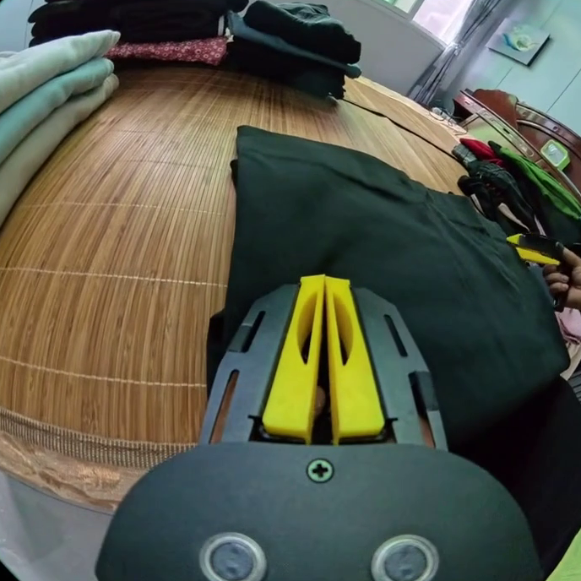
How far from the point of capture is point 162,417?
0.119 meters

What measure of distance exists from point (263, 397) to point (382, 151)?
532mm

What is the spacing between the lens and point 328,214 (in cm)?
22.0

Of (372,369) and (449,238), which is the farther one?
(449,238)

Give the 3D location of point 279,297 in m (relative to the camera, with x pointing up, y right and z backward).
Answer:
(-0.003, -0.005, -0.107)

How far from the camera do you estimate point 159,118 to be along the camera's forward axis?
26.7cm

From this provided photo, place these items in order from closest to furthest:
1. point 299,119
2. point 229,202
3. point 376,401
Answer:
point 376,401, point 229,202, point 299,119

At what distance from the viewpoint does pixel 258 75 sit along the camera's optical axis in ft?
1.544

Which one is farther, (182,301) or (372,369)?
(182,301)

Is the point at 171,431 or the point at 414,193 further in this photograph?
the point at 414,193

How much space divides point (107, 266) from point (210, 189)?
0.402 feet

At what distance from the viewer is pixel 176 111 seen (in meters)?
0.287

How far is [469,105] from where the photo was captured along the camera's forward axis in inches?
51.74

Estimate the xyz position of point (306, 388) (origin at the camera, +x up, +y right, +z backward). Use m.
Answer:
(-0.031, 0.004, -0.071)

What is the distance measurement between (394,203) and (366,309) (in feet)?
0.845

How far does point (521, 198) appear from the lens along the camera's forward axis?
1.712 feet

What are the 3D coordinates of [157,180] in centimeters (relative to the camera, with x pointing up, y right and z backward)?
(10.9, -13.7, -20.8)

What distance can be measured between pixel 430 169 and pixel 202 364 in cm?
65.4

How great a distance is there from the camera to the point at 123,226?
0.567ft

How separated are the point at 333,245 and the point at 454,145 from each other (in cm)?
125.2

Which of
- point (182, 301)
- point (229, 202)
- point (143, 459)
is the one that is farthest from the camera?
point (229, 202)

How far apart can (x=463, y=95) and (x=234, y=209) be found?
263.2cm

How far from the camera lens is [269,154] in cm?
24.1
